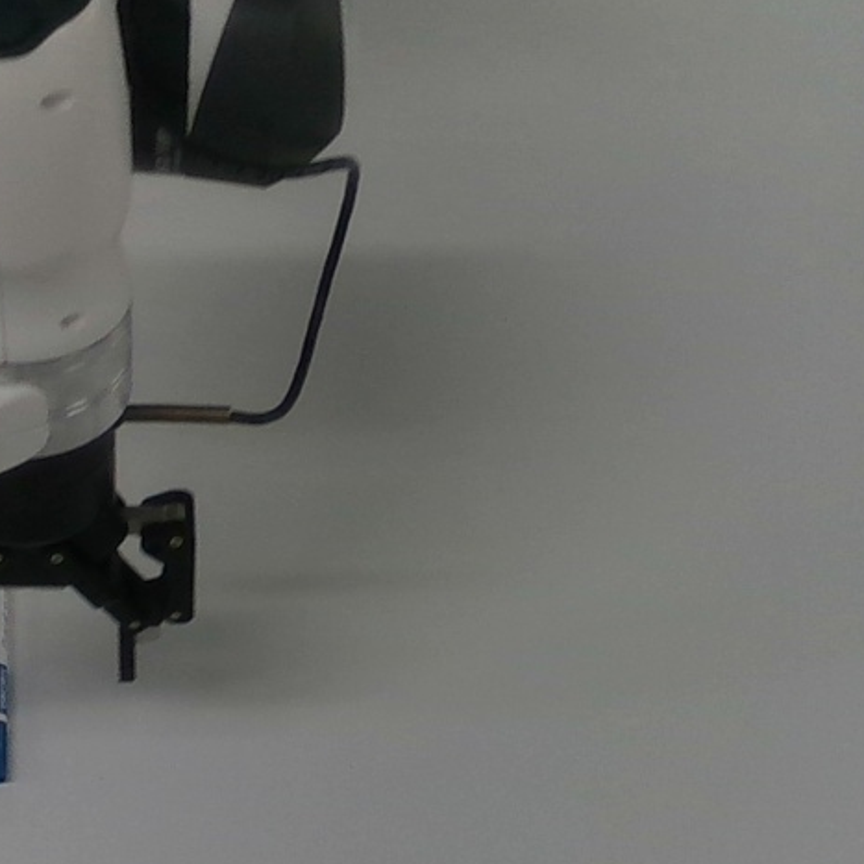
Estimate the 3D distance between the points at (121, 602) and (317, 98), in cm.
23.3
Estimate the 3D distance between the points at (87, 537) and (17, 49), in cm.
24.0
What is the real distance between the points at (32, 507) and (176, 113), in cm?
15.7
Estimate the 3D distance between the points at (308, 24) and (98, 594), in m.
0.253
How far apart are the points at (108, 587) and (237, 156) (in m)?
0.195
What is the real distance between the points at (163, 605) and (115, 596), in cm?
2.2
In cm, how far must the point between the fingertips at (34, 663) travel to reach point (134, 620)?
6.6
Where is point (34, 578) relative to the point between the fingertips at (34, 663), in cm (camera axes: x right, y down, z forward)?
1.0, -4.0, -6.1
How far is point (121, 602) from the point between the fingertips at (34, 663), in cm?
7.4
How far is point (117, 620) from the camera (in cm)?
72.5
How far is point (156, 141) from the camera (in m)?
0.607
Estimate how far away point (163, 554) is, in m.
0.694
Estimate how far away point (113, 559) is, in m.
0.721
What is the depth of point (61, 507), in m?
0.640
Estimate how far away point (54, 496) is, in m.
0.634
